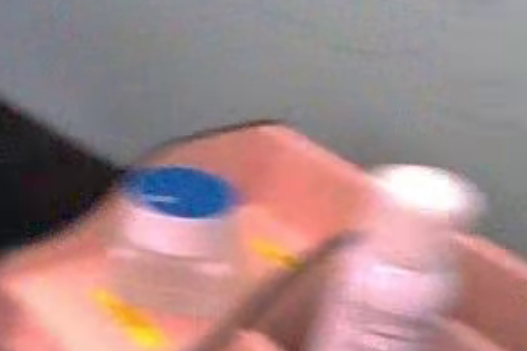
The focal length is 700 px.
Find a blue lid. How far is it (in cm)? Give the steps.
Position in the image: (171, 189)
Opposite edges: (129, 192), (234, 192)
Apparent size = 234 − 129 = 105 px
Actual size ≈ 4.9 cm
Distance = focal length × actual size ÷ apparent size = 700 × 4.9 ÷ 105 = 32.7 cm
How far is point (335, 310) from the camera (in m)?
0.276
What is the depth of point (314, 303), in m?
0.337
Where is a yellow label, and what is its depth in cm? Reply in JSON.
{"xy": [132, 318], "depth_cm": 33.6}
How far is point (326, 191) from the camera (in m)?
0.397
